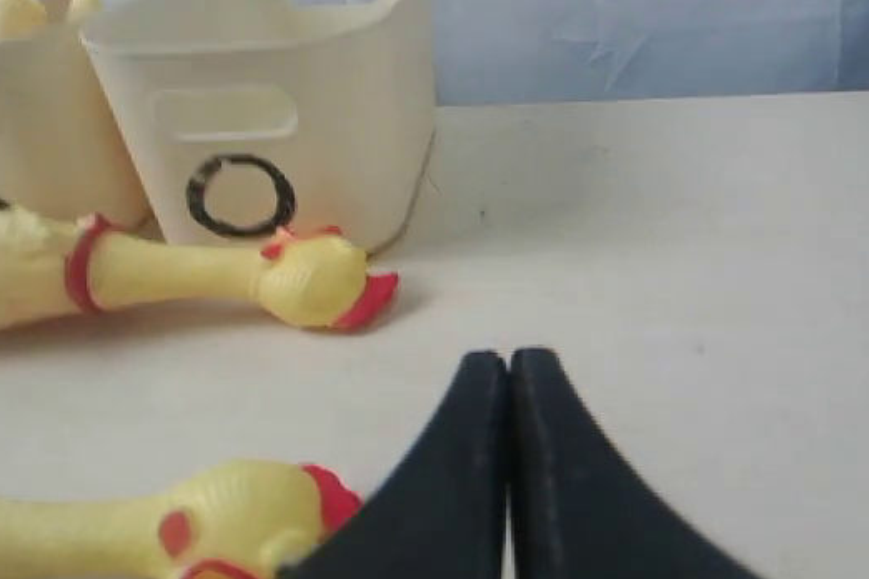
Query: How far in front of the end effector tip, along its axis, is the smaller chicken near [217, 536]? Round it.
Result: approximately 14 cm
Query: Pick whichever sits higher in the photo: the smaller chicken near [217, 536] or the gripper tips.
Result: the gripper tips
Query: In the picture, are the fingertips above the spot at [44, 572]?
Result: yes
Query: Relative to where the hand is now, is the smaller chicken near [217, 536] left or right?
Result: left
